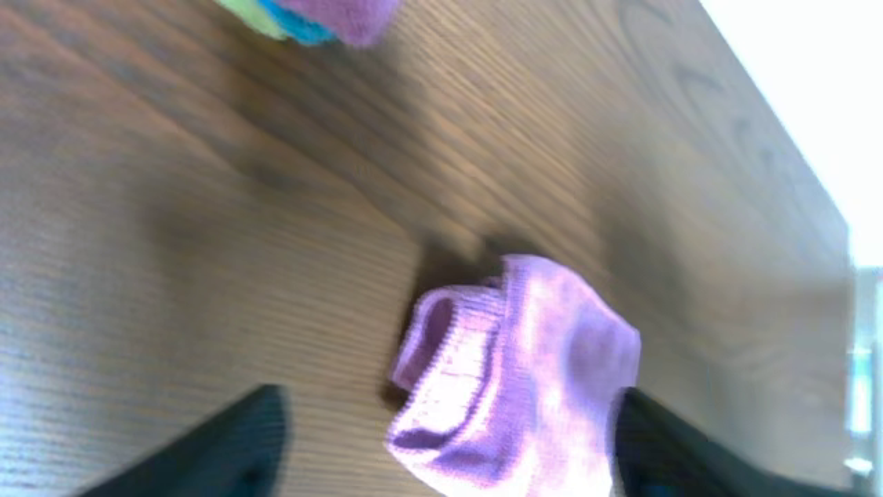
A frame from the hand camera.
The vertical component of the pale green cloth at pixel (268, 28)'s offset from the gripper axis, in the wrist image, is 7 cm up.
The vertical component of the blue cloth at pixel (301, 29)'s offset from the gripper axis, in the wrist image, is 7 cm up.
To grasp the pale green cloth at pixel (268, 28), the jaws have to slide left.
Seen from the wrist camera, the blue cloth at pixel (301, 29) is offset from the fingertips by 6 cm left.
For the fingertips to be even with the blue cloth at pixel (301, 29), the arm must advance 12 cm.
The forward distance from the fingertips along the tool axis to the pale green cloth at pixel (268, 28) is 13 cm.
